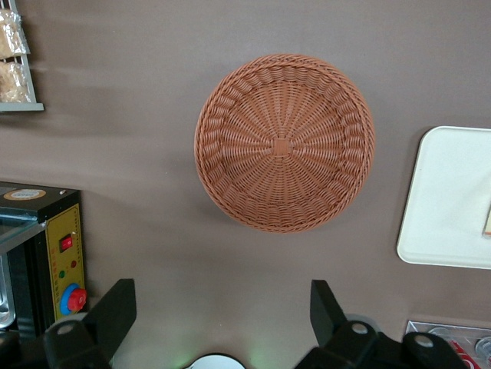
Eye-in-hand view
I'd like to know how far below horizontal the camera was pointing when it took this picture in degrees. Roughly 74°
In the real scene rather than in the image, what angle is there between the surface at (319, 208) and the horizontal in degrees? Roughly 51°
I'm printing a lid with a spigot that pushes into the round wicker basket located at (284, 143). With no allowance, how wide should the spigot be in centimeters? Roughly 27.5 centimetres
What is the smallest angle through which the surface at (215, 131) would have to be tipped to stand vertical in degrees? Roughly 34°
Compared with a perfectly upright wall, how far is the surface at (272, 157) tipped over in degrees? Roughly 88°
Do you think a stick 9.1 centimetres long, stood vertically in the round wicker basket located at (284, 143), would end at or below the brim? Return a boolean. False
